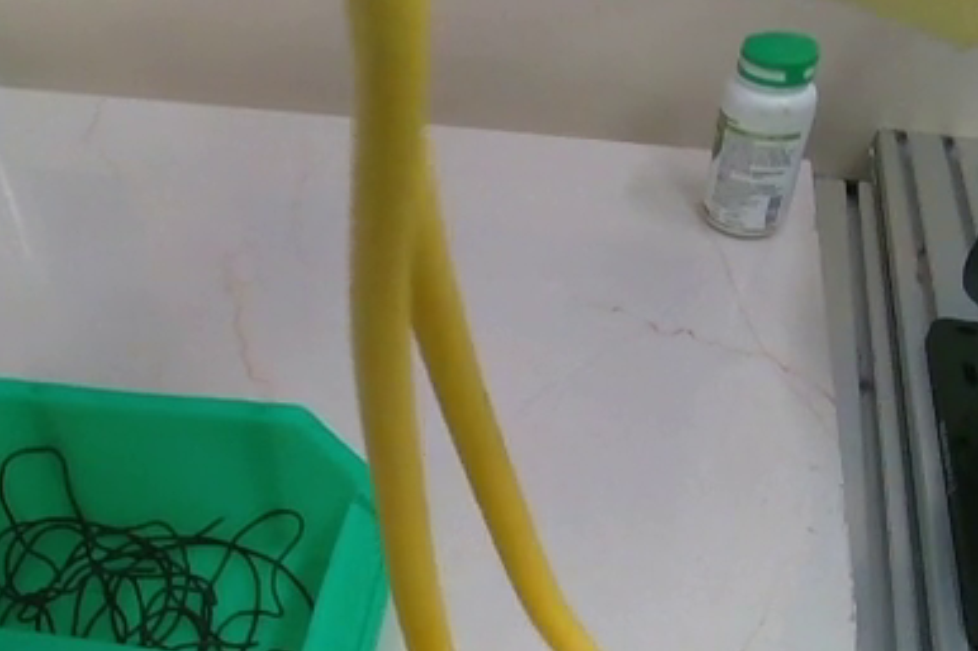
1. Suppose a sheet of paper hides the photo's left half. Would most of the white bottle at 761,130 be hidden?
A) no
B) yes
A
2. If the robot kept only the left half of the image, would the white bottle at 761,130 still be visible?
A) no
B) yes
A
